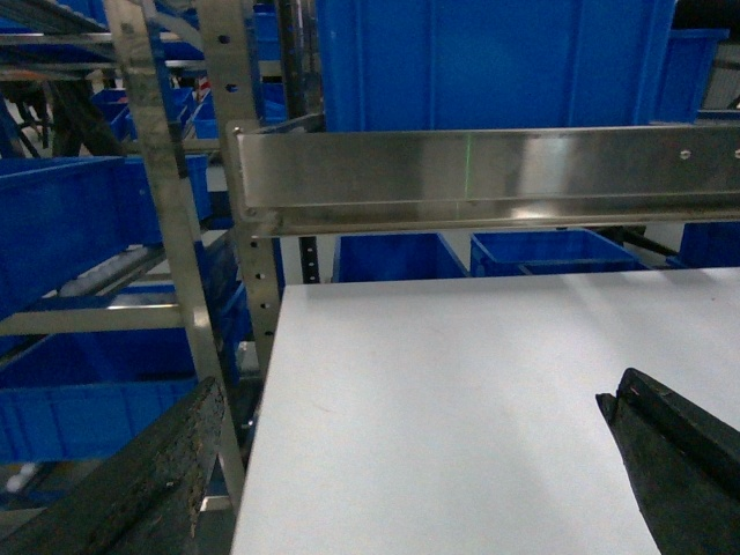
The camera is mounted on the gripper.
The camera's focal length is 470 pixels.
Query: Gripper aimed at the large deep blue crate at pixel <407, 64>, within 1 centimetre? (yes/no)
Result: No.
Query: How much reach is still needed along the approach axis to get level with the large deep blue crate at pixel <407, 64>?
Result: 398 millimetres.
